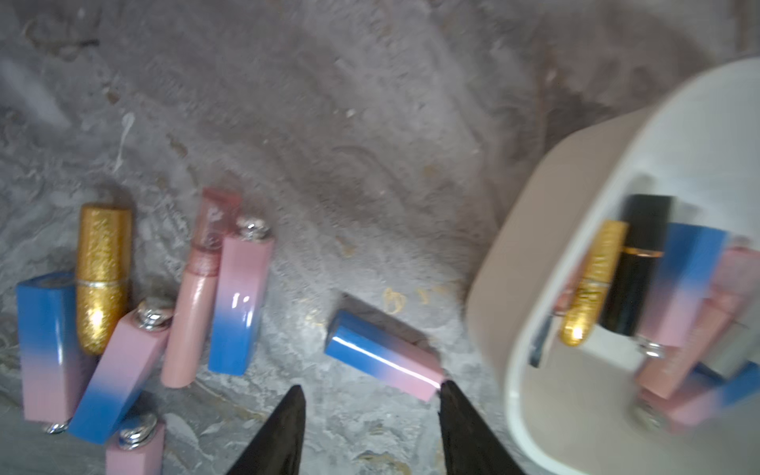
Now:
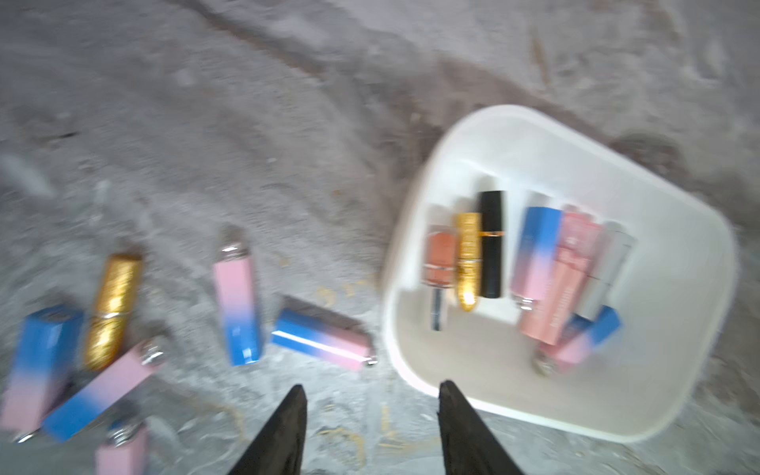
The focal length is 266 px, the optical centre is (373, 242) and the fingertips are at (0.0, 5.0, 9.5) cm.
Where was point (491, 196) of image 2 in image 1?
[656, 203]
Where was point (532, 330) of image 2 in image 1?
[650, 381]
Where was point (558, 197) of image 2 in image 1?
[717, 214]
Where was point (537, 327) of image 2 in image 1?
[657, 378]
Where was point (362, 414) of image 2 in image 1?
[414, 443]
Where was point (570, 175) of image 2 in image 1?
out of view
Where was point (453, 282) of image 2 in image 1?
[565, 309]
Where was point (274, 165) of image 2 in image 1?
[354, 120]
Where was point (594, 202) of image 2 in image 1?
out of view
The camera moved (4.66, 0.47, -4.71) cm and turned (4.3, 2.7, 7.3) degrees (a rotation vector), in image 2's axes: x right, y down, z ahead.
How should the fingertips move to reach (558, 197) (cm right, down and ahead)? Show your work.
In image 1: (717, 214)
Lens distortion: small
Without the rotation = (717, 214) rotated by (-4.3, -2.7, -7.3) degrees = (678, 195)
Disparity in x = 678 - 558 = 120 px
Pixels from centre = 678 - 373 = 305 px
Depth = (focal length * move right - pixels from centre * move ahead) / disparity = (266 * 4.66 - 305 * (-4.71)) / 120 = (1239.56 - (-1436.55)) / 120 = 2676.11 / 120 = 22.3 cm
Right of the camera: about 15.5 cm
Down from the camera: about -3.5 cm
Offset = (right, down, depth) - fingertips = (15.5, -3.5, 22.3) - (0.0, 5.0, 9.5) = (15.5, -8.5, 12.8) cm
Is that point where the fingertips would close? no
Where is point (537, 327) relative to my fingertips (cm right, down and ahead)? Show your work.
In image 1: (657, 378)
Lens distortion: small
Without the rotation = (657, 378) rotated by (-4.3, -2.7, -7.3) degrees = (657, 360)
Disparity in x = 657 - 537 = 120 px
Pixels from centre = 657 - 373 = 284 px
Depth = (focal length * move right - pixels from centre * move ahead) / disparity = (266 * 4.66 - 284 * (-4.71)) / 120 = (1239.56 - (-1337.64)) / 120 = 2577.2 / 120 = 21.5 cm
Right of the camera: about 13.3 cm
Down from the camera: about 6.4 cm
Offset = (right, down, depth) - fingertips = (13.3, 6.4, 21.5) - (0.0, 5.0, 9.5) = (13.3, 1.4, 12.0) cm
Is that point where the fingertips would close? no
